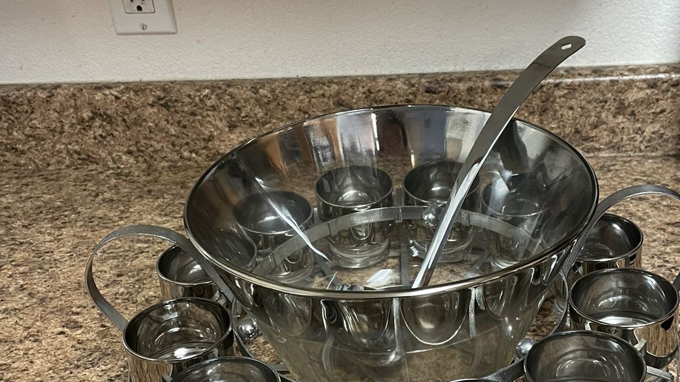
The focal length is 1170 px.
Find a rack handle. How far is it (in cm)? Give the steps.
Position in the image: (154, 235)
Edge pixels: (84, 279), (202, 255)
Apparent size = sqrt((202 - 84)^2 + (279 - 255)^2) = 120 px
True size: about 9.0 cm
Depth = focal length * true size / apparent size = 1170 * 9.0 / 120 = 87.8 cm
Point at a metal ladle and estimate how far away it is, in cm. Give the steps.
Position in the image: (489, 141)
Edge pixels: (411, 286), (572, 35)
Apparent size = sqrt((572 - 411)^2 + (286 - 35)^2) = 298 px
True size: about 22.6 cm
Depth = focal length * true size / apparent size = 1170 * 22.6 / 298 = 88.7 cm
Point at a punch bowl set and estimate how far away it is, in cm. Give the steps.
Position in the image: (402, 336)
Edge pixels: (129, 375), (679, 297)
Apparent size = sqrt((679 - 129)^2 + (375 - 297)^2) = 556 px
True size: about 38.9 cm
Depth = focal length * true size / apparent size = 1170 * 38.9 / 556 = 81.9 cm
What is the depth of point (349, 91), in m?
1.147
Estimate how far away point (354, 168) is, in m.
0.976
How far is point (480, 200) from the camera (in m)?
0.942
